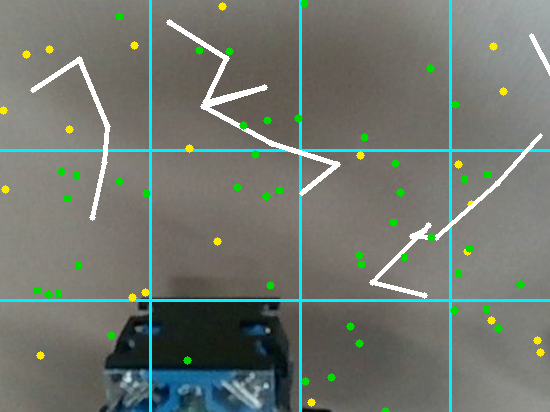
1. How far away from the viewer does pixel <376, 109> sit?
approx. 15.6 cm
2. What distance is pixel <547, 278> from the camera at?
approx. 16.5 cm
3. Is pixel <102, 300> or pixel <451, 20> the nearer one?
pixel <451, 20>
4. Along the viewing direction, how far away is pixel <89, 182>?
approx. 16.7 cm
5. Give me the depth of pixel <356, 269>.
approx. 16.9 cm
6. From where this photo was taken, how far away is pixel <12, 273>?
approx. 17.6 cm
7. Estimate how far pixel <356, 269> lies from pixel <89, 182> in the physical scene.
approx. 7.0 cm
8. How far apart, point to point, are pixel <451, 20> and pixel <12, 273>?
approx. 12.6 cm
